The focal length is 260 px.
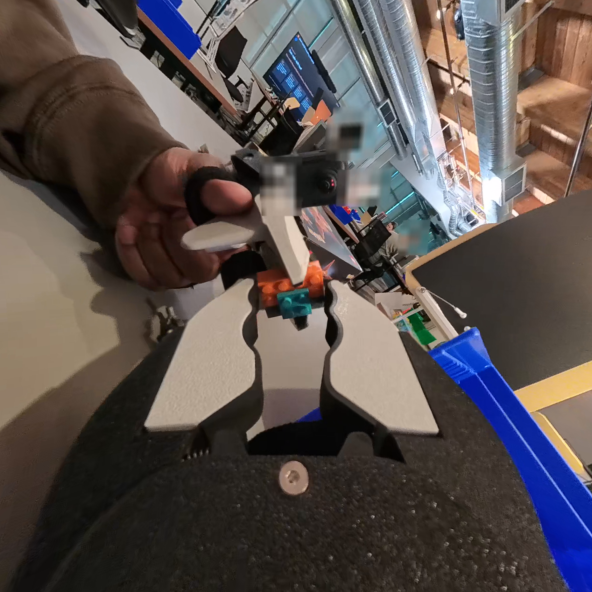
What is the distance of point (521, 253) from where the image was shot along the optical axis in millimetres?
522

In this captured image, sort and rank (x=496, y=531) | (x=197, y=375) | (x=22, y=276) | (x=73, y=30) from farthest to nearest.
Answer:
(x=73, y=30)
(x=22, y=276)
(x=197, y=375)
(x=496, y=531)

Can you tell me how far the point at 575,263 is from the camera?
0.492 metres

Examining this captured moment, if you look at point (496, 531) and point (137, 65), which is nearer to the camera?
point (496, 531)

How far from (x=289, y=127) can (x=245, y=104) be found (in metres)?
3.058

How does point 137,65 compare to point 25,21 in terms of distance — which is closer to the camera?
point 25,21

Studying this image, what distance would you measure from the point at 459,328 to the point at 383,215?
4260 millimetres

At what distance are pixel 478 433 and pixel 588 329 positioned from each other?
1.932ft

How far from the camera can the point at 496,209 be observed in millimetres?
4412

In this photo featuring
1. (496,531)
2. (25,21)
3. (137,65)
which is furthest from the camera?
(137,65)

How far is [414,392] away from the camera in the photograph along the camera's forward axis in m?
0.072

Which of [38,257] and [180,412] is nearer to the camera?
[180,412]

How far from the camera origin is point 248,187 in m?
0.147

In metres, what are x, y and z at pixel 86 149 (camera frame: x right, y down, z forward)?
(-0.151, -0.105, 0.184)

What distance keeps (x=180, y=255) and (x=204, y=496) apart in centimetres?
15.3

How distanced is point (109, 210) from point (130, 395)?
17.9cm

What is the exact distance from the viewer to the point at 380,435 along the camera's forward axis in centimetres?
6.3

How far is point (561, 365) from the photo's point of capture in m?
0.433

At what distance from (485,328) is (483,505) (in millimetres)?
546

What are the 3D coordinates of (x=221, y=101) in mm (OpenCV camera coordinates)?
(-451, -1173, 1561)

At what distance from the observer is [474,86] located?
2.857m

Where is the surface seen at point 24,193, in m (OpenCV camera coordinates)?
(-0.192, -0.072, 0.180)

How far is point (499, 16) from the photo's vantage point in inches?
80.23
